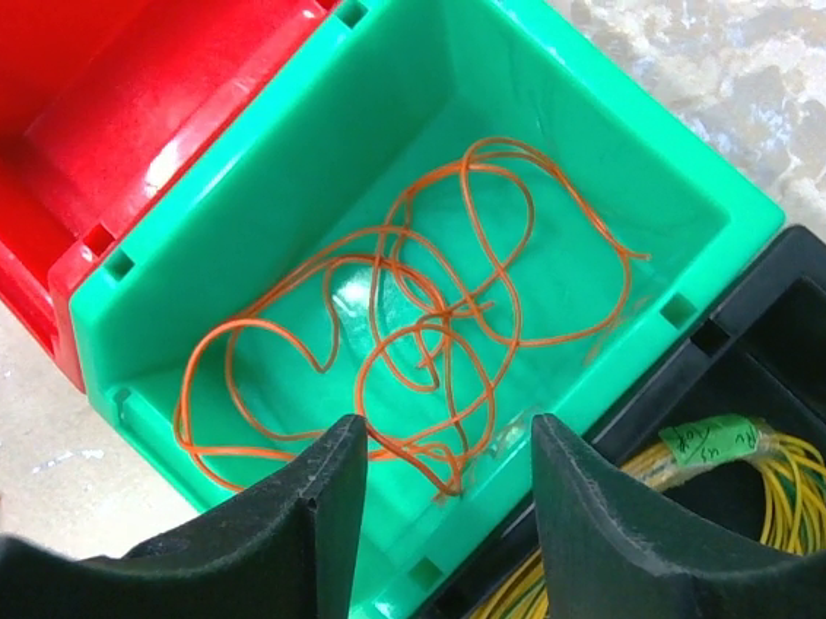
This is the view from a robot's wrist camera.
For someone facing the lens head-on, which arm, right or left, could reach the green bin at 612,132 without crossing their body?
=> left
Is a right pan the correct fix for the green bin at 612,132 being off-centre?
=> yes
